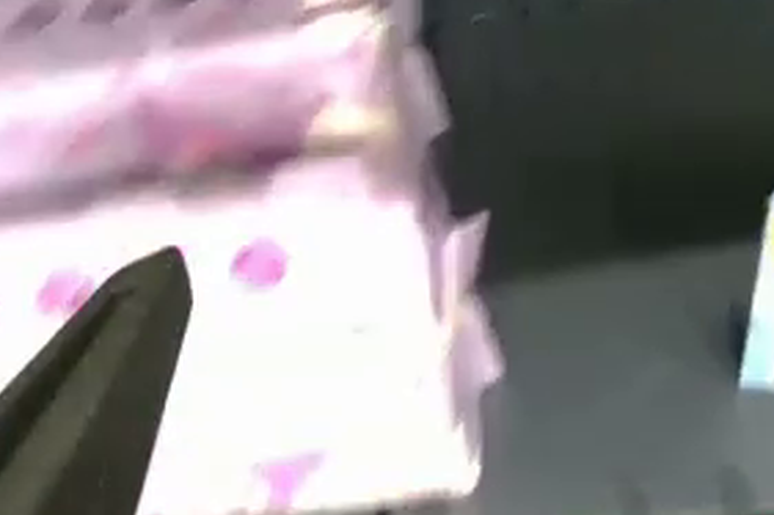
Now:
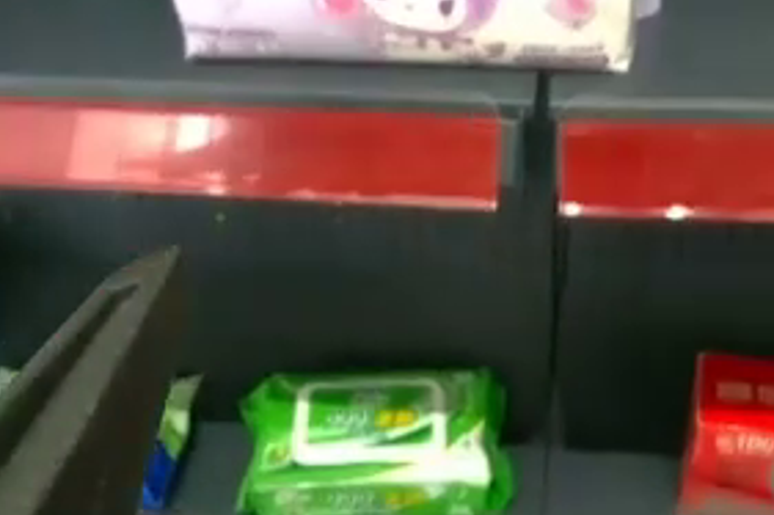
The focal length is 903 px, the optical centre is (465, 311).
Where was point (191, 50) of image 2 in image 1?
out of view
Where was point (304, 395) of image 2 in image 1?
out of view
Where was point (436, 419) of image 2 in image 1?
out of view
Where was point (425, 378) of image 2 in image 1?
out of view
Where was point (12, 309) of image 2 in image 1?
out of view
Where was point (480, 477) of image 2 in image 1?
out of view
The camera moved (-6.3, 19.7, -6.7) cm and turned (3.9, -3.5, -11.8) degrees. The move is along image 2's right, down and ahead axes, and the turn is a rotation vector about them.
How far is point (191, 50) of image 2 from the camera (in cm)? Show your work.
Same point in image 1: out of view, so can't triangulate
Depth by eye ≈ 42.2 cm
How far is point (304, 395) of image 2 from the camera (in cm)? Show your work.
Same point in image 1: out of view, so can't triangulate
Depth by eye ≈ 75.2 cm
